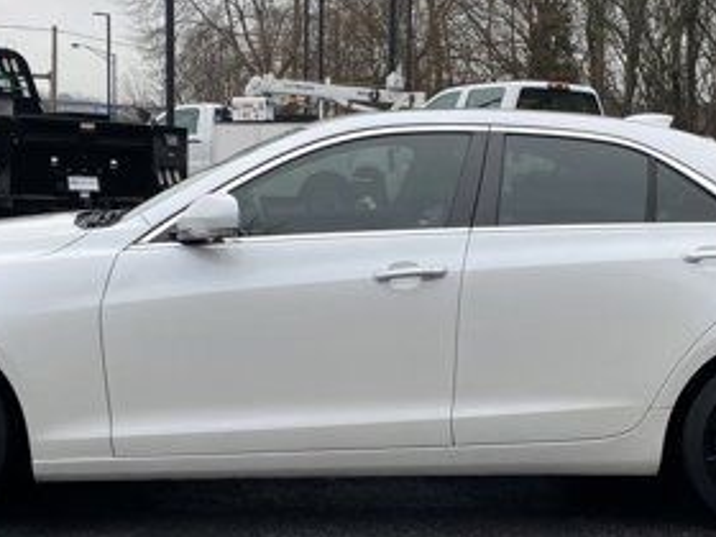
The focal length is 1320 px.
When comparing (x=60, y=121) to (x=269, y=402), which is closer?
(x=269, y=402)

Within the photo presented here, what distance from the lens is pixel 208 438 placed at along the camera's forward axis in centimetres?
485

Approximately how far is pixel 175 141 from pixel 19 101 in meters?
2.72

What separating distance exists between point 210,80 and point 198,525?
52.1 m

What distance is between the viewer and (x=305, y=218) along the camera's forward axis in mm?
5017

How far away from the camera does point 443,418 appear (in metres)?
4.91

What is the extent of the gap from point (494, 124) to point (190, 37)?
51522 millimetres

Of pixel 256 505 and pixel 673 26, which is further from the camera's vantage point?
pixel 673 26

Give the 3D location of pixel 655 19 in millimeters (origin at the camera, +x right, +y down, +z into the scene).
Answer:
(7923, -6620, 35185)

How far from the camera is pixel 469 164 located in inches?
201

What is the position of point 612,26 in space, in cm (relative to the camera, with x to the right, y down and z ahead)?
(685, -649, 3560)

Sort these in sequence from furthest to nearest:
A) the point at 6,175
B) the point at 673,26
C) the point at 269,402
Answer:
the point at 673,26
the point at 6,175
the point at 269,402

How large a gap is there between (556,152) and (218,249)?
54.0 inches

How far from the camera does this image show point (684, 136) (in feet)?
17.4

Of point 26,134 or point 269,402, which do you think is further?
point 26,134

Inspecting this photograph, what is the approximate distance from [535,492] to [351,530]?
1.00 m

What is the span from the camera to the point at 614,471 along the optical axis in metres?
5.10

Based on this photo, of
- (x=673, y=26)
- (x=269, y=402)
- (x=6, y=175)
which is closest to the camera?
(x=269, y=402)

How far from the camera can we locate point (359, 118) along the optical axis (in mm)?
5219

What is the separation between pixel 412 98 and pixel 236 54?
31267 millimetres

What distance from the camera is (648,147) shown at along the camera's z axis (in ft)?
17.2

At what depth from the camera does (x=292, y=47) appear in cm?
5100

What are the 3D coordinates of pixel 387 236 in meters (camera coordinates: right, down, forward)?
(0.11, -0.12, 4.96)
